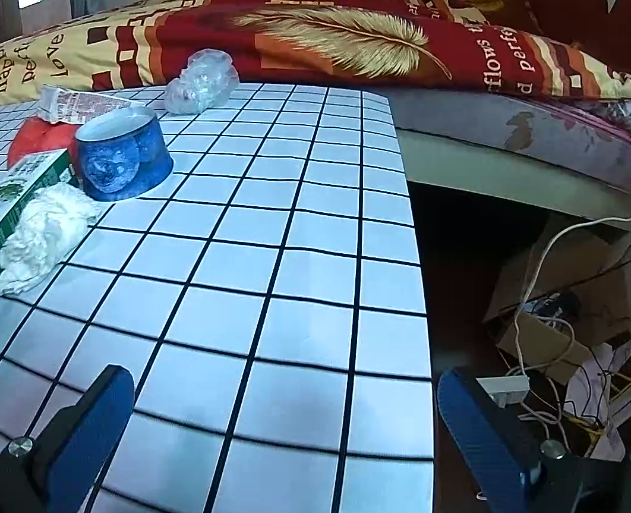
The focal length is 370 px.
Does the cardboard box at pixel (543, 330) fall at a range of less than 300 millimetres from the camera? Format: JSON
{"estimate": false}
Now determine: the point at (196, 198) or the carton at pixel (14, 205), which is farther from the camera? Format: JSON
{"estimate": "point at (196, 198)"}
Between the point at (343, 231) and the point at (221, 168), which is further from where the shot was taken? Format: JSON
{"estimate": "point at (221, 168)"}
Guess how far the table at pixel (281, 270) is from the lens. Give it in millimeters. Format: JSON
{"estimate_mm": 201}
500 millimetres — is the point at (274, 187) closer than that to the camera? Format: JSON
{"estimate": true}
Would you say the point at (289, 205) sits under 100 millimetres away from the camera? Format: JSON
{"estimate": false}
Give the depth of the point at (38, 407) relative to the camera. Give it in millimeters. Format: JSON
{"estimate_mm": 122}
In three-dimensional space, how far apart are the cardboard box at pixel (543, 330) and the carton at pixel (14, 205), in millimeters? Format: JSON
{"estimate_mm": 792}
